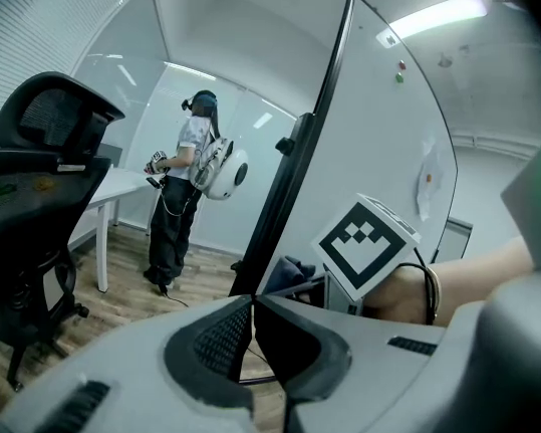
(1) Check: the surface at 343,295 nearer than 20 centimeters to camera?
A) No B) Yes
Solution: B)
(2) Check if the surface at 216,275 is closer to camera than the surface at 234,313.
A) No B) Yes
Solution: A)
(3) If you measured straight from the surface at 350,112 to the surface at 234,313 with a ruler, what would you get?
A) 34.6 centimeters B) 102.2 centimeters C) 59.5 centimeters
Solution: A)
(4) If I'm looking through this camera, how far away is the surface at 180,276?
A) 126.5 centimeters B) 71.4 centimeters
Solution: A)
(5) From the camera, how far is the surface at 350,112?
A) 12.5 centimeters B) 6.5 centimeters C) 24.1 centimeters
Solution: C)
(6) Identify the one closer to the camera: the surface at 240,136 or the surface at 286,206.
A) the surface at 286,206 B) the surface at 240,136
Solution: A)
